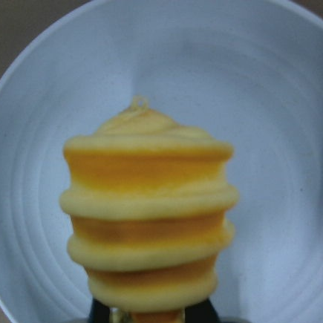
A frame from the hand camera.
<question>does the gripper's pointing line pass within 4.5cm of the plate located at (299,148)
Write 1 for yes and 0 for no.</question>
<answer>0</answer>
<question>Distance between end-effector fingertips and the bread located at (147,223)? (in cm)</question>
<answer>I'd put it at 6.7cm.</answer>
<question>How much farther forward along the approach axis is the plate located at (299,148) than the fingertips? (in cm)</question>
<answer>The plate located at (299,148) is 1.8cm ahead.</answer>
